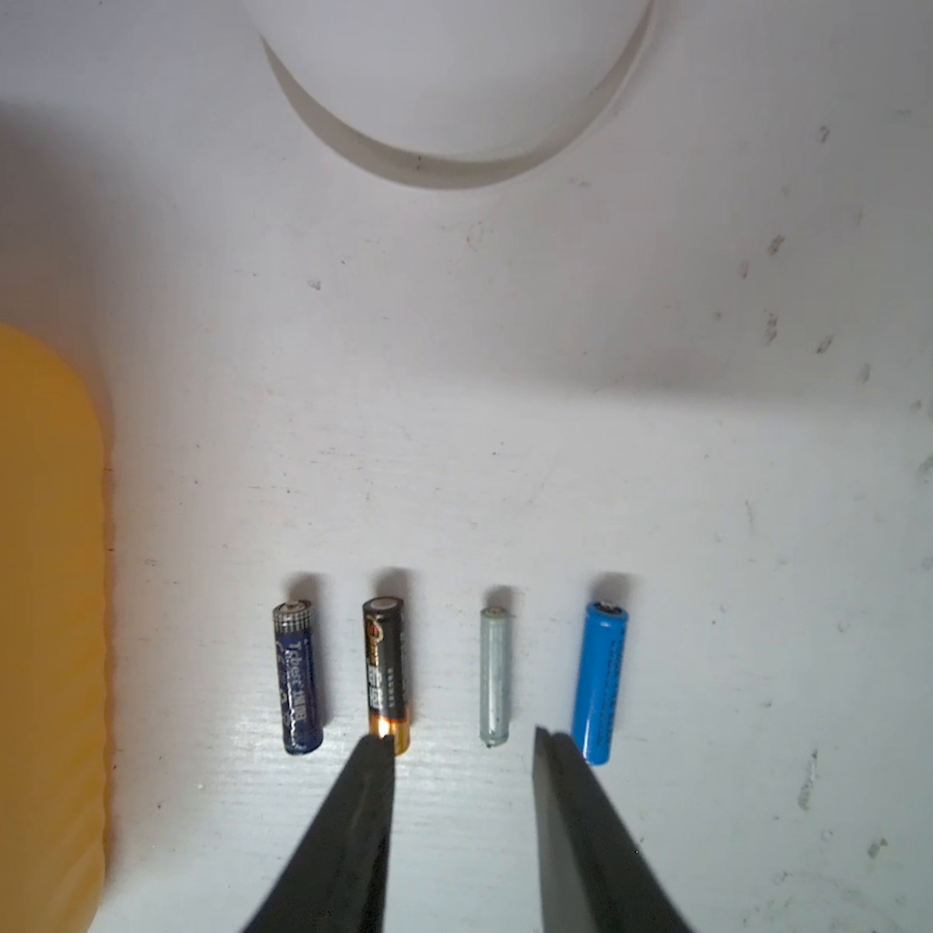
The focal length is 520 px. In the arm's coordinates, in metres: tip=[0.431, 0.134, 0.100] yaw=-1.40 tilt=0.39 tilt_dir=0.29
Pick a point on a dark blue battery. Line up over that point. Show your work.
Dark blue battery: at (294, 613)
Going straight down, the gripper lands at: (471, 597)
Error right in the picture: about -0.059 m
Error up in the picture: about -0.003 m
Picture right, in the arm's axes = (cos(yaw), sin(yaw)) = (cos(-1.40), sin(-1.40)) = (0.170, -0.985)
Picture up, in the arm's axes = (-sin(yaw), cos(yaw)) = (0.985, 0.170)
Move = error right * picture right + error up * picture up = -0.059 * (0.170, -0.985) + (-0.003) * (0.985, 0.170) = (-0.013, 0.058) m
Target = tip + move = (0.431, 0.134) + (-0.013, 0.058) = (0.418, 0.192) m
Length of the move = sqrt((-0.013)^2 + 0.058^2) = 0.059 m
Lined up before the move (within 0.02 m)? 0.059 >= 0.02, so no
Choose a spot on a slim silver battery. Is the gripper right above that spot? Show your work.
Slim silver battery: at (495, 616)
Going straight down, the gripper lands at: (471, 597)
Error right in the picture: about 0.008 m
Error up in the picture: about -0.004 m
Picture right, in the arm's axes = (cos(yaw), sin(yaw)) = (cos(-1.40), sin(-1.40)) = (0.170, -0.985)
Picture up, in the arm's axes = (-sin(yaw), cos(yaw)) = (0.985, 0.170)
Move = error right * picture right + error up * picture up = 0.008 * (0.170, -0.985) + (-0.004) * (0.985, 0.170) = (-0.003, -0.009) m
Target = tip + move = (0.431, 0.134) + (-0.003, -0.009) = (0.428, 0.125) m
Length of the move = sqrt((-0.003)^2 + (-0.009)^2) = 0.009 m
Lined up (within 0.02 m)? 0.009 < 0.02, so yes
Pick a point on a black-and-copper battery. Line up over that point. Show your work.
Black-and-copper battery: at (382, 610)
Going straight down, the gripper lands at: (471, 597)
Error right in the picture: about -0.030 m
Error up in the picture: about -0.001 m
Picture right, in the arm's axes = (cos(yaw), sin(yaw)) = (cos(-1.40), sin(-1.40)) = (0.170, -0.985)
Picture up, in the arm's axes = (-sin(yaw), cos(yaw)) = (0.985, 0.170)
Move = error right * picture right + error up * picture up = -0.030 * (0.170, -0.985) + (-0.001) * (0.985, 0.170) = (-0.006, 0.029) m
Target = tip + move = (0.431, 0.134) + (-0.006, 0.029) = (0.425, 0.163) m
Length of the move = sqrt((-0.006)^2 + 0.029^2) = 0.030 m
Lined up before the move (within 0.02 m)? 0.030 >= 0.02, so no
